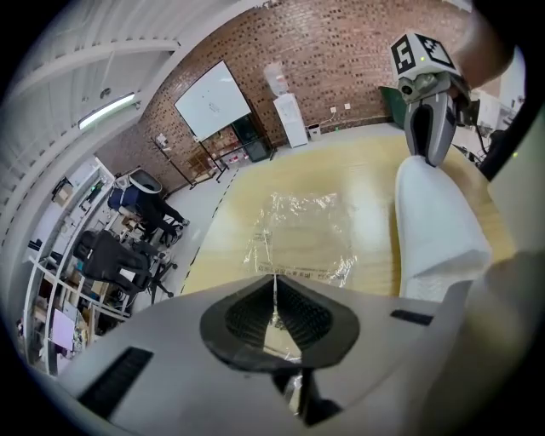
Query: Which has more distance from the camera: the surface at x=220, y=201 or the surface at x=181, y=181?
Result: The surface at x=181, y=181.
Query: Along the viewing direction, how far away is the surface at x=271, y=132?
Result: 2.19 meters.
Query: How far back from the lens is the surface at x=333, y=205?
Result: 0.18 meters.
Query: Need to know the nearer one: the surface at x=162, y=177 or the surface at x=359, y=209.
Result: The surface at x=359, y=209.
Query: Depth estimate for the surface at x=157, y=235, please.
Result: 2.00 meters.
